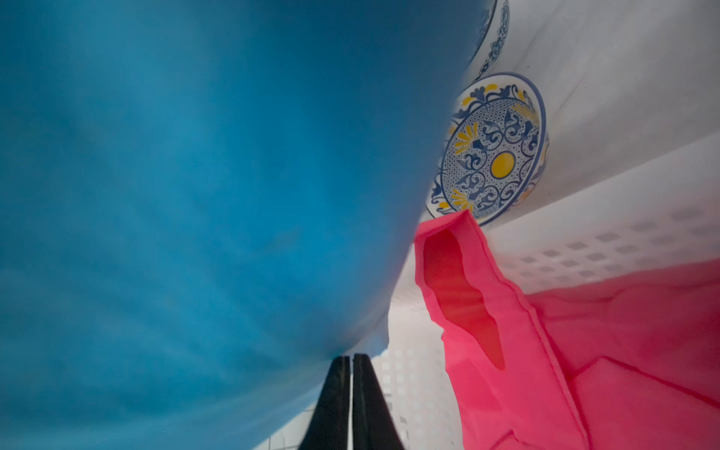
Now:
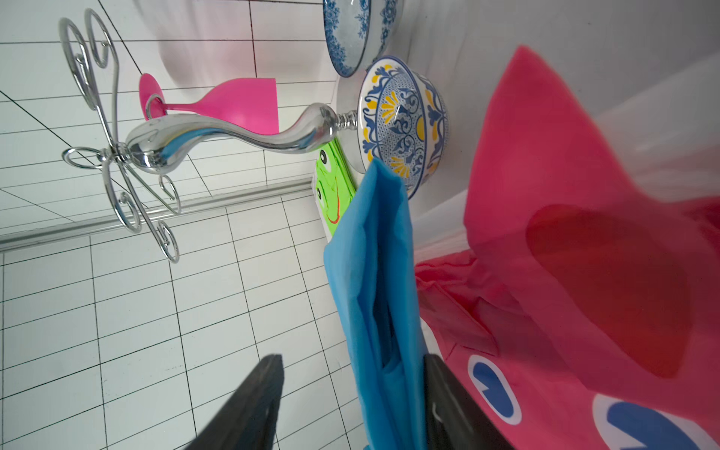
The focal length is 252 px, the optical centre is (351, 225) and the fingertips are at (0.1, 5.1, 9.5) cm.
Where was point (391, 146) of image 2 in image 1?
[455, 179]
